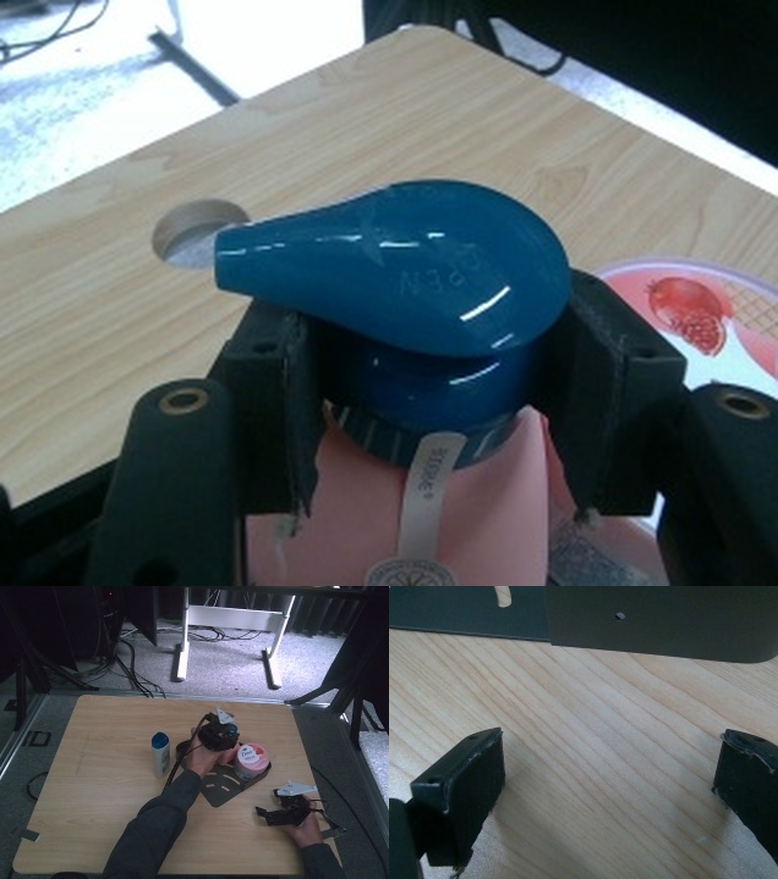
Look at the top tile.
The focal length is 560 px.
Q1. Please compute the straight-line distance between the spot at pixel 177,118 and the pink bottle at 437,525. No need to be exact.
A1. 1.42 m

Q2. From the camera, how far is the spot at pixel 711,457? No need to be exact.
A2. 0.06 m

Q3. Estimate the camera's range to the spot at pixel 771,325. No need to be exact.
A3. 0.17 m

Q4. Looking at this photo, what's the depth of the pink bottle at 437,525? No need to be exact.
A4. 0.09 m

Q5. Estimate the distance that separates the spot at pixel 771,325 and the spot at pixel 611,96. No need to be exact.
A5. 1.36 m

Q6. The spot at pixel 580,27 — depth? No need to be exact.
A6. 1.18 m

Q7. What is the distance between the camera and the spot at pixel 177,118? No need to be exact.
A7. 1.33 m

